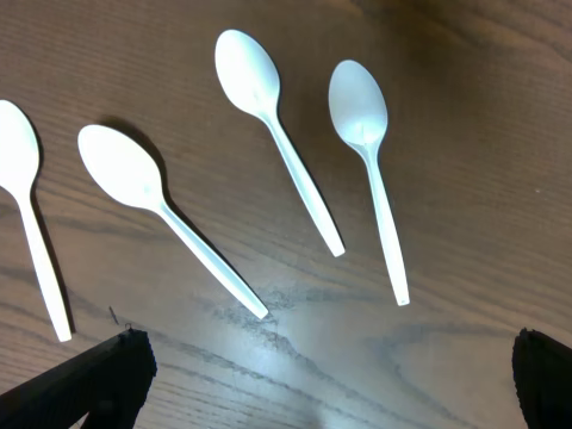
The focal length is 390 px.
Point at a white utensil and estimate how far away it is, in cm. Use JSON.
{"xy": [249, 81], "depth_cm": 25.6}
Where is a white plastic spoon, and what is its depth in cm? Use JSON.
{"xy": [119, 165], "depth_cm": 25.5}
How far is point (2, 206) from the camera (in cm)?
26.3
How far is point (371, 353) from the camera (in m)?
0.27
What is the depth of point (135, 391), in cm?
8.9
